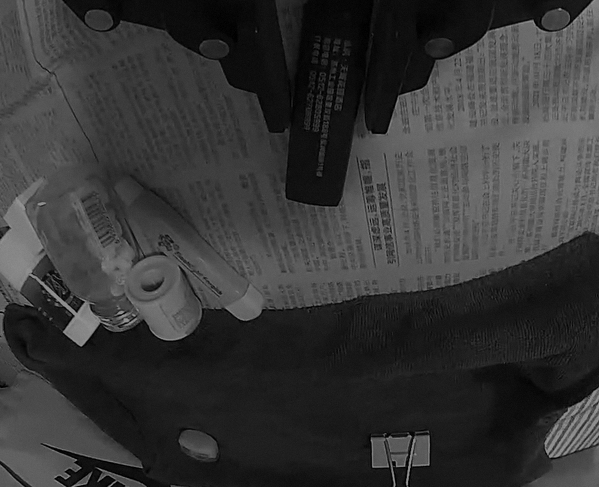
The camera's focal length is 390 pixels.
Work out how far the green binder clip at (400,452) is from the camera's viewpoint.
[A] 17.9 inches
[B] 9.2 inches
[B] 9.2 inches
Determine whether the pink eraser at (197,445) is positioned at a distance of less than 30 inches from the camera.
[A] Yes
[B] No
[A] Yes
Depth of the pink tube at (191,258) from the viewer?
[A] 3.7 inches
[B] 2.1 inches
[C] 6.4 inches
[C] 6.4 inches
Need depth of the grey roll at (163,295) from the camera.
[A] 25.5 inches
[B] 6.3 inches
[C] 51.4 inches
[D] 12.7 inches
[B] 6.3 inches
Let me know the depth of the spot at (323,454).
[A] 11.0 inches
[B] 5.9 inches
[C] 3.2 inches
[A] 11.0 inches
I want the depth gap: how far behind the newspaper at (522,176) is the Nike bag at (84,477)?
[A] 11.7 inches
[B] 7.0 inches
[B] 7.0 inches
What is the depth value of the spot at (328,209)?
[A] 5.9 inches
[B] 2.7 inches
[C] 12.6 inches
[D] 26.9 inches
[A] 5.9 inches
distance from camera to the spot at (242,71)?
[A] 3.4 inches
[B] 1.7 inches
[A] 3.4 inches
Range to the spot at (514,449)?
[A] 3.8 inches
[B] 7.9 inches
[B] 7.9 inches
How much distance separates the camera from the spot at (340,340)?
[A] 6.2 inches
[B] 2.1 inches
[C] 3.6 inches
[A] 6.2 inches
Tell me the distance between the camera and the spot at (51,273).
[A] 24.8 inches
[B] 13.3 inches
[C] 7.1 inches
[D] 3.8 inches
[C] 7.1 inches
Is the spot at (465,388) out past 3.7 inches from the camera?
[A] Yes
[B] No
[A] Yes
